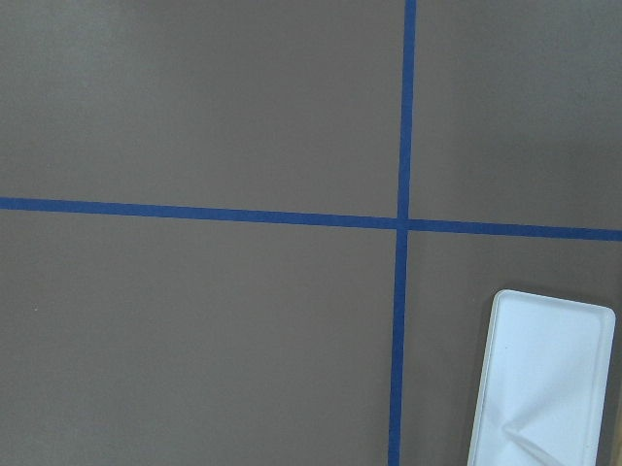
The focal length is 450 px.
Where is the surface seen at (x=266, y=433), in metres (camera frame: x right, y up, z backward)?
(-0.038, -0.167, -0.382)

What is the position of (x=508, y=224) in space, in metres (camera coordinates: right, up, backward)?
(0.174, 0.010, -0.398)

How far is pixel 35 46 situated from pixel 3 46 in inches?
1.09

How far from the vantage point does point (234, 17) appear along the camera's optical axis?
398 mm

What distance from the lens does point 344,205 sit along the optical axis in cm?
39.3

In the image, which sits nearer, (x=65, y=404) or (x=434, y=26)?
(x=65, y=404)

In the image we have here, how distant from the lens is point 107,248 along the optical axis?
0.38m

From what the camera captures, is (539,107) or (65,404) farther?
(539,107)

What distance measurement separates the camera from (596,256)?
399 millimetres

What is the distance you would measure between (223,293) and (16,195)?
19.5cm

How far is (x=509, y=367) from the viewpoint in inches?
15.25

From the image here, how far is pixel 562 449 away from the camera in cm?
38.5

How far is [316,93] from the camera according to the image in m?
0.40

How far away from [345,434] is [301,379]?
0.06 meters

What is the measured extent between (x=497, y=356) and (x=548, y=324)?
53 millimetres

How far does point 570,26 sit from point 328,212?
0.28 meters

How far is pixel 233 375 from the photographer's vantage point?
383mm

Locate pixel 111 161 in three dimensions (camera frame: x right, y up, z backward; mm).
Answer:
(-172, 64, -388)

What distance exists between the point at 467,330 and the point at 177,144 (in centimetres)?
29.9

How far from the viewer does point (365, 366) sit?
0.39 meters
